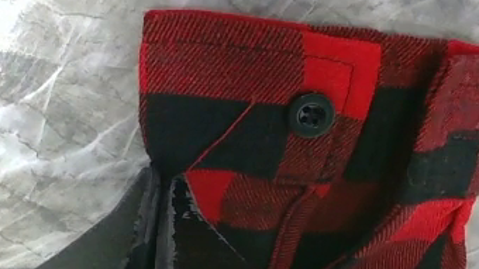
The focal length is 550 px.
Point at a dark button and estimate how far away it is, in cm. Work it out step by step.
Pixel: (312, 114)
Edges: (289, 115), (334, 115)
Span in the image = 334 - 289 = 45 px
Physical span ≈ 1.2 cm
Depth = focal length × physical span / span in the image = 550 × 1.2 / 45 = 14.7 cm
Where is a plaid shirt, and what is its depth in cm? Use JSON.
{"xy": [359, 206], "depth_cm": 15.5}
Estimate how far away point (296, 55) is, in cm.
13.5
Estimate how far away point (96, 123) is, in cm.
14.4
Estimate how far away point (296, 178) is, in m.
0.149
